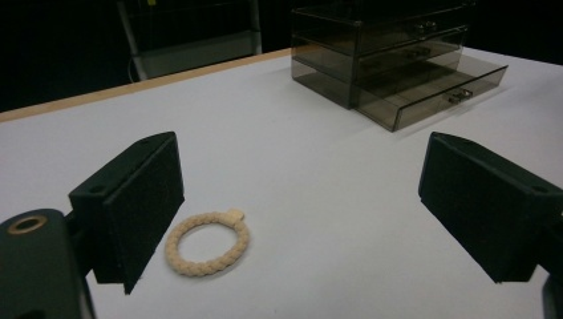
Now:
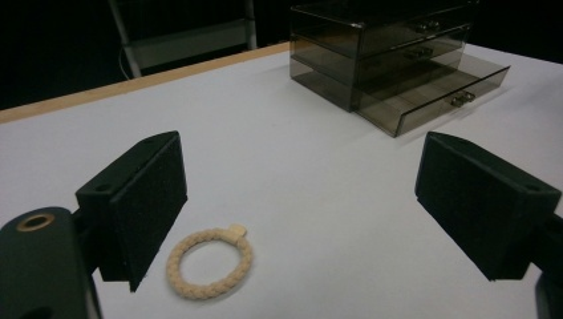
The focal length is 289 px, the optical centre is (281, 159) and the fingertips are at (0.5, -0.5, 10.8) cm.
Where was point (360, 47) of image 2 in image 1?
[358, 44]
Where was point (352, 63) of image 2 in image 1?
[350, 60]
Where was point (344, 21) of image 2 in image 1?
[342, 20]
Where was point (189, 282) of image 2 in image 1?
[186, 259]
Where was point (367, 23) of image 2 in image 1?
[364, 21]
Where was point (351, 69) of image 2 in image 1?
[349, 67]
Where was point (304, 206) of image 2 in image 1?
[302, 195]
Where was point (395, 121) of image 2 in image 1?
[392, 116]
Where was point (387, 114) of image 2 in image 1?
[385, 111]
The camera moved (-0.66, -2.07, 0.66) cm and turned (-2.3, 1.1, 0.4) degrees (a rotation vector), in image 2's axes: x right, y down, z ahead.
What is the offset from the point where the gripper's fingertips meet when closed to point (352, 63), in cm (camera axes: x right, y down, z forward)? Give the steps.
Match in image 1: (350, 60)
Lens distortion: small
With the camera's turn undone = (350, 60) rotated by (2.3, -1.1, -0.4) degrees = (344, 47)
Disparity in y = 47 - 63 = -16 px
Pixels from centre = 47 - 159 = -112 px
Depth = (focal length × move down - pixels from centre × move ahead) / disparity = (289 × (-2.07) - (-112) × 0.66) / (-16) = (-598.23 - (-73.92)) / (-16) = -524.31 / (-16) = 32.8 cm
Right of the camera = (x - centre x) × depth / focal length = (352 - 281) × 32.8 / 289 = 8.1 cm
Down from the camera = (y - centre y) × depth / focal length = (63 - 159) × 32.8 / 289 = -10.9 cm
Offset = (right, down, depth) - fingertips = (8.1, -10.9, 32.8) - (0.5, -0.5, 10.8) = (7.6, -10.4, 22.0) cm
Between the fingers? no
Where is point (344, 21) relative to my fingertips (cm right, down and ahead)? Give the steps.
Match in image 1: (342, 20)
Lens distortion: small
With the camera's turn undone = (342, 20) rotated by (2.3, -1.1, -0.4) degrees = (336, 6)
Disparity in y = 6 - 21 = -15 px
Pixels from centre = 6 - 159 = -153 px
Depth = (focal length × move down - pixels from centre × move ahead) / disparity = (289 × (-2.07) - (-153) × 0.66) / (-15) = (-598.23 - (-100.98)) / (-15) = -497.25 / (-15) = 33.1 cm
Right of the camera = (x - centre x) × depth / focal length = (344 - 281) × 33.1 / 289 = 7.2 cm
Down from the camera = (y - centre y) × depth / focal length = (21 - 159) × 33.1 / 289 = -15.8 cm
Offset = (right, down, depth) - fingertips = (7.2, -15.8, 33.1) - (0.5, -0.5, 10.8) = (6.7, -15.3, 22.3) cm
Between the fingers? no
